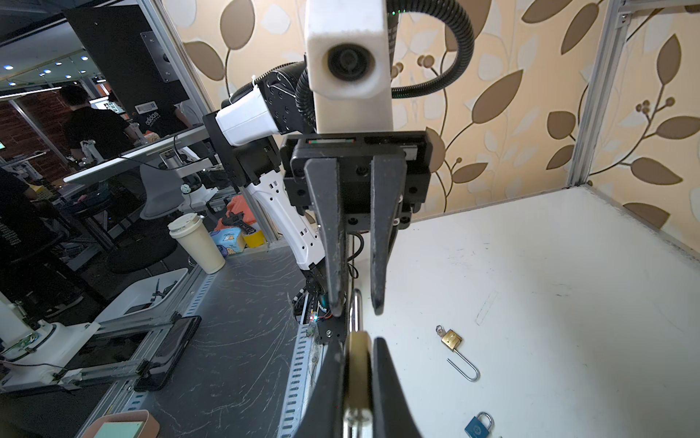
Camera-to-spot at pixel <630, 31> range?
Close to 0.56 m.
Which object has the greater depth, the spot at pixel <638, 217> or the spot at pixel <431, 344>?
The spot at pixel <638, 217>.
Give the depth of the spot at pixel <624, 394> relative to the camera.
Maybe 0.36 m.
How far into the scene is the spot at pixel <124, 51>, counting from the camera?
The camera is 0.64 m from the spot at pixel <124, 51>.
